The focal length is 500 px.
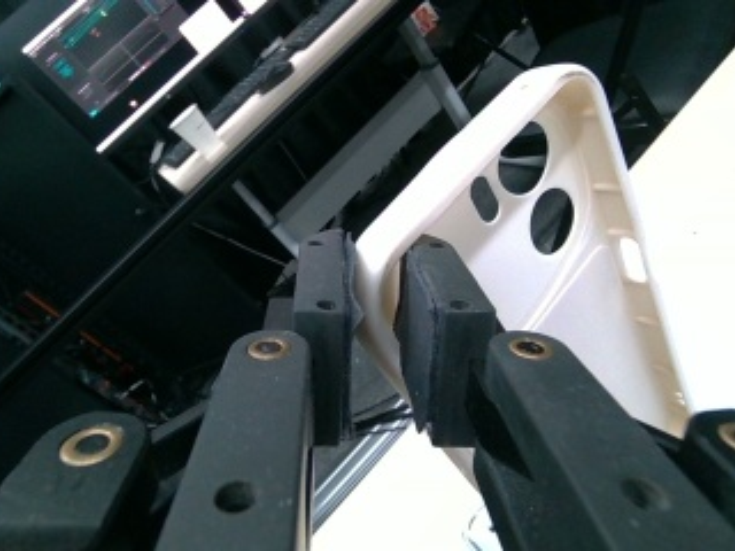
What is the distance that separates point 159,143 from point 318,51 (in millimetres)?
585

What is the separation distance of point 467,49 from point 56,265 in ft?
6.017

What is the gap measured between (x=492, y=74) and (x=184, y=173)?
1549 millimetres

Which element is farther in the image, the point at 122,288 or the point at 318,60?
the point at 318,60

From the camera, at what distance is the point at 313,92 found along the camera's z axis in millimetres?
928

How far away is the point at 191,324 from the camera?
164.7 centimetres

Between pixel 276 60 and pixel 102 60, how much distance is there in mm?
445

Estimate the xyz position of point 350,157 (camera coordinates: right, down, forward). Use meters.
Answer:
(-0.059, -0.389, 1.640)

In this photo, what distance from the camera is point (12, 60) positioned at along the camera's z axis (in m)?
1.148

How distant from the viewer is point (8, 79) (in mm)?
1120

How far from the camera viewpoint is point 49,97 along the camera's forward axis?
120.1 cm

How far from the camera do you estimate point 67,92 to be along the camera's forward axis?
1215mm

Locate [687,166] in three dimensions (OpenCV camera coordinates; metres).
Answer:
(0.264, -0.090, 0.424)

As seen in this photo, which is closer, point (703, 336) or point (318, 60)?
point (703, 336)

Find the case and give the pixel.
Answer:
(556,276)

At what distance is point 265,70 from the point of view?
1.255 metres

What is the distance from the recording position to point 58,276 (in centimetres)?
146.9

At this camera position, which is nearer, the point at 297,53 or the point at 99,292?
the point at 99,292
